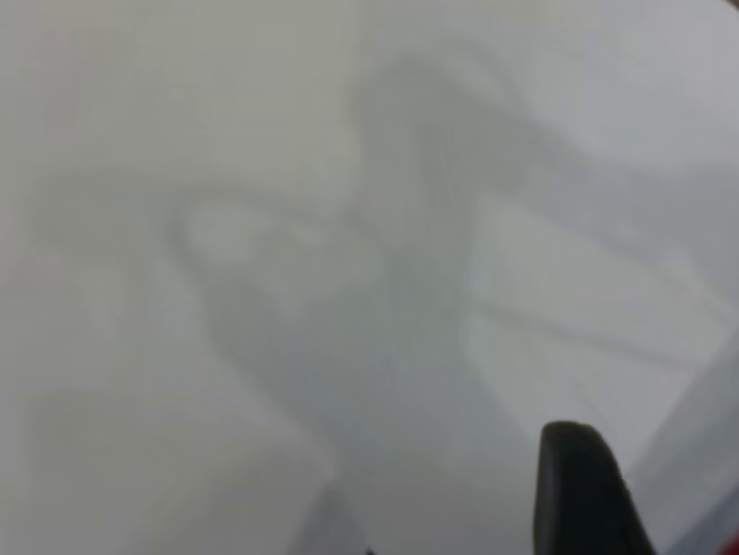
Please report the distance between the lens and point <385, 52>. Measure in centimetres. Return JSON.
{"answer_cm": 43.3}

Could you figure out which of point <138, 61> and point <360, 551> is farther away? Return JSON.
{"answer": "point <138, 61>"}

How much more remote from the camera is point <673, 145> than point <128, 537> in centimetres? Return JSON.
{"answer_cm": 24.0}

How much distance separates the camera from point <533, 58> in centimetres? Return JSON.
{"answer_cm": 48.8}

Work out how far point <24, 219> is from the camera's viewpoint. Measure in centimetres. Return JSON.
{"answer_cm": 30.2}

